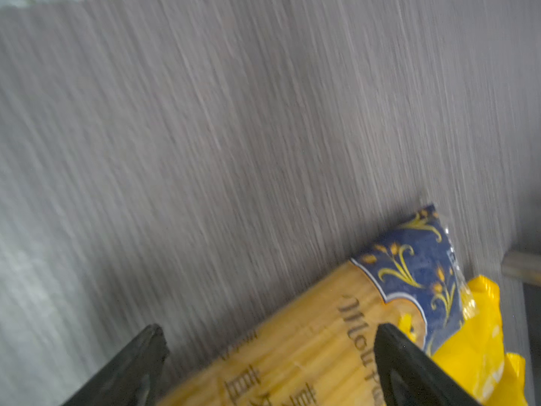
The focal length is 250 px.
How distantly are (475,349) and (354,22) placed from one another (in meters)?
0.207

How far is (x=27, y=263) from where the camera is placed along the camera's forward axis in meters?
0.085

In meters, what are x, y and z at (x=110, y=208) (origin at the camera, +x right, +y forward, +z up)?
(-0.061, 0.095, -0.002)

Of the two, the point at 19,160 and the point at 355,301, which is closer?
the point at 19,160

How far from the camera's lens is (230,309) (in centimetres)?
11.9

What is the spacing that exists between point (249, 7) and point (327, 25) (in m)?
0.045

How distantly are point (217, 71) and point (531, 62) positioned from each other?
30.3 centimetres

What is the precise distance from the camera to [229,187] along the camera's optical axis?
0.115 m

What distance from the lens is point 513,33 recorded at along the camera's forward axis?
0.714 ft

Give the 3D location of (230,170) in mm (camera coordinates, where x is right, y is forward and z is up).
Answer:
(-18, 115, 14)

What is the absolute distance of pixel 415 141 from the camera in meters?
0.169

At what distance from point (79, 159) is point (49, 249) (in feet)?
0.103

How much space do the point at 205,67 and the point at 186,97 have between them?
1.5 cm

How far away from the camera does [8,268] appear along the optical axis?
0.083 meters

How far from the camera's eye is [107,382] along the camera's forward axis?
0.216 ft

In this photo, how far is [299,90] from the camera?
0.419 feet

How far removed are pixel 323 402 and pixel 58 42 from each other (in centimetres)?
15.9

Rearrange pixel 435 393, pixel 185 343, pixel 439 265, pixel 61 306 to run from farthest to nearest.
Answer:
pixel 439 265 → pixel 185 343 → pixel 61 306 → pixel 435 393

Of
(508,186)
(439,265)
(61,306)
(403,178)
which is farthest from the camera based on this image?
(508,186)

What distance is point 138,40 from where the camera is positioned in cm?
9.5

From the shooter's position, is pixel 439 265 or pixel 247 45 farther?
pixel 439 265

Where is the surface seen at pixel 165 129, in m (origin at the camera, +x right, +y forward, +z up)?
(-0.043, 0.101, 0.028)

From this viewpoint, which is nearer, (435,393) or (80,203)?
(435,393)
